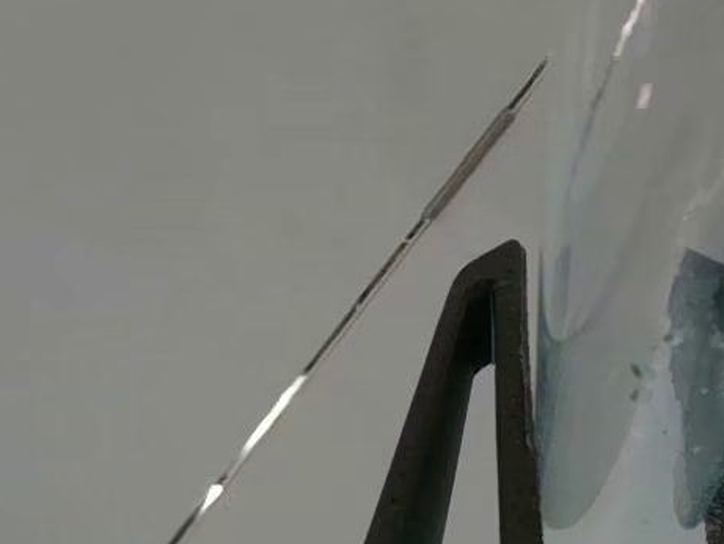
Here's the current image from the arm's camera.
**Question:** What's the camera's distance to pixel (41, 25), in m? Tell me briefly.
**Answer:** It's roughly 0.330 m from the lens.

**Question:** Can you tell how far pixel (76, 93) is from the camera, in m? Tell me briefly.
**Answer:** 0.333 m, roughly.

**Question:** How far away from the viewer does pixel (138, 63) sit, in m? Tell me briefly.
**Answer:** 0.332 m.

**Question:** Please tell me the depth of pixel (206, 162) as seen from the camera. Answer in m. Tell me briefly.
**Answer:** I'd say 0.338 m.

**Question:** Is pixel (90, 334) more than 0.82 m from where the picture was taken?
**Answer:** No.

